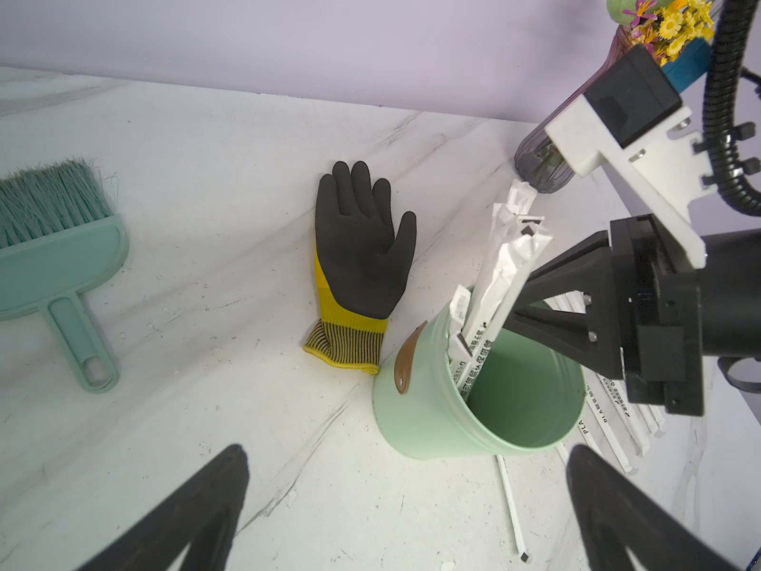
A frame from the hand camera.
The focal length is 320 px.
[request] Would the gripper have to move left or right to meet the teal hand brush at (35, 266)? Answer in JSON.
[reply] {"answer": "left"}
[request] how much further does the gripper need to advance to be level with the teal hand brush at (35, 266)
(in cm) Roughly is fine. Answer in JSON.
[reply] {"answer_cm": 17}
